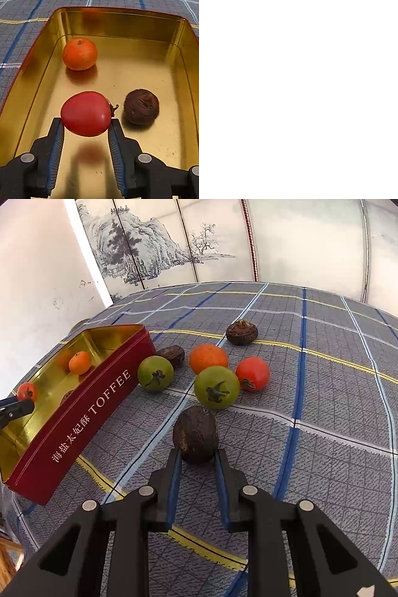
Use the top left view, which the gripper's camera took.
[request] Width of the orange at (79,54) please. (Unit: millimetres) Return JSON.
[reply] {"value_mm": 40}
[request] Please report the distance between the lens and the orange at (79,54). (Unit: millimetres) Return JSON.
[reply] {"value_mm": 197}
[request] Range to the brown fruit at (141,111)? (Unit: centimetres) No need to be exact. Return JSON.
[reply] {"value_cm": 16}
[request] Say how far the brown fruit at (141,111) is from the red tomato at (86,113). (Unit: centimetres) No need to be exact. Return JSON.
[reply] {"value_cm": 7}
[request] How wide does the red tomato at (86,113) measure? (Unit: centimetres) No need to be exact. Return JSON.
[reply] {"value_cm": 3}
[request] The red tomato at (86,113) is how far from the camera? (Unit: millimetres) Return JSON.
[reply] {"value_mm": 103}
